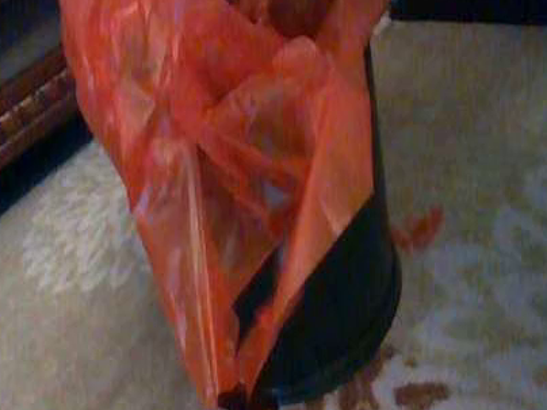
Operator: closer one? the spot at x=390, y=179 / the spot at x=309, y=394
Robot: The spot at x=309, y=394 is closer to the camera.
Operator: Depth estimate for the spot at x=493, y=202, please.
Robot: About 47.0cm.
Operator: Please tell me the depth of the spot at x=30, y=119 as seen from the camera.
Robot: Around 73.3cm.
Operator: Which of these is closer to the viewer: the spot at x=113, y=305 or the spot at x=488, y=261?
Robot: That would be the spot at x=488, y=261.
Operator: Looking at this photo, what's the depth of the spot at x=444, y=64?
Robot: Close to 67.6cm.
